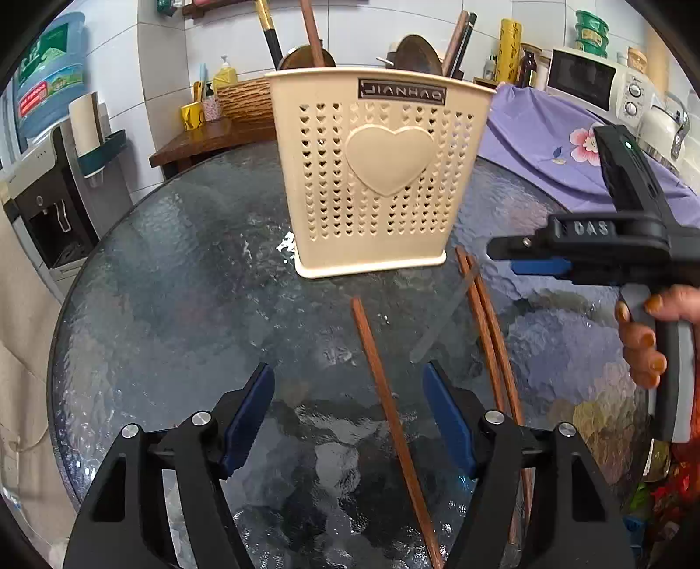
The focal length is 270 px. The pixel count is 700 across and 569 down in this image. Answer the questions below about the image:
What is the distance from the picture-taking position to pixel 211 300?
203mm

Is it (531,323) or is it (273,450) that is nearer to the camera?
(273,450)

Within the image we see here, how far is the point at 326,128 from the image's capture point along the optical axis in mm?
129

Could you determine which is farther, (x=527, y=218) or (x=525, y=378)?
(x=527, y=218)

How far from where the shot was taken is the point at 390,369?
16.7cm

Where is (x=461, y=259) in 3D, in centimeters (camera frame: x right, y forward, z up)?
(10.3, 23.1, 3.2)

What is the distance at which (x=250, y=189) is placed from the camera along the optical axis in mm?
336

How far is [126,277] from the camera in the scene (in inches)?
8.70

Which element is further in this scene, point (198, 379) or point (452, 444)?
point (198, 379)

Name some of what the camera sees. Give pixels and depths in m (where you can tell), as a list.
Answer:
- cream utensil holder [376, 174]: 0.157 m
- wooden side table [210, 135]: 0.614 m
- glass table [174, 306]
- purple cloth [546, 145]: 0.577 m
- water dispenser [47, 166]
- single wooden chopstick [394, 420]: 0.144 m

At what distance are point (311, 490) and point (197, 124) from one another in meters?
1.13

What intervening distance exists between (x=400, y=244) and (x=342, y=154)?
90 millimetres

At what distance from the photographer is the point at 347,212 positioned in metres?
0.18

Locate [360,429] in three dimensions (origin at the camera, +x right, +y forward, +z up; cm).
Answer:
(0.6, 14.1, -7.8)

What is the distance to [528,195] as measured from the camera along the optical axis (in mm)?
365

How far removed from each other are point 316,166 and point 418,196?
0.08 meters

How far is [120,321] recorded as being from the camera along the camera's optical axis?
0.598ft

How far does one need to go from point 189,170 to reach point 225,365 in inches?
17.48
